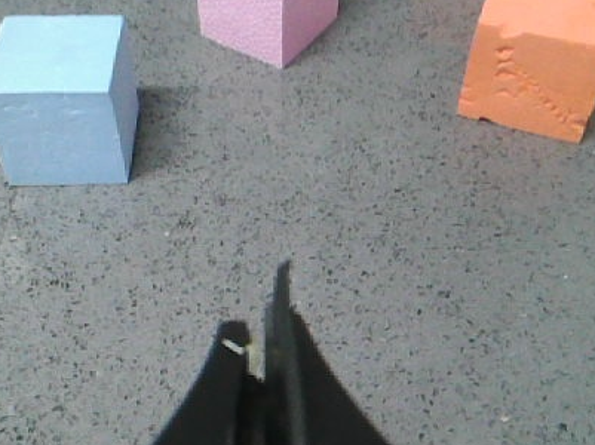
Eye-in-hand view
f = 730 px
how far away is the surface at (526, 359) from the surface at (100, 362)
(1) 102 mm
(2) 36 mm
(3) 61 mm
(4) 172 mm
(4)
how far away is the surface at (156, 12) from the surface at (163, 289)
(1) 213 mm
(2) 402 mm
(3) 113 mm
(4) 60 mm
(1)
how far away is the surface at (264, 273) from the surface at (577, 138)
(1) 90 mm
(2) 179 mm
(2)
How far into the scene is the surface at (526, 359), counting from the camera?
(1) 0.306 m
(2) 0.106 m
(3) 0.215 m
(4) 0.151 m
(1)
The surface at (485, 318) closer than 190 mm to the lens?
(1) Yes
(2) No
(2)
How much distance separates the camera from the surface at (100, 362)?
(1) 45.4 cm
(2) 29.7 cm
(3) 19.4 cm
(2)
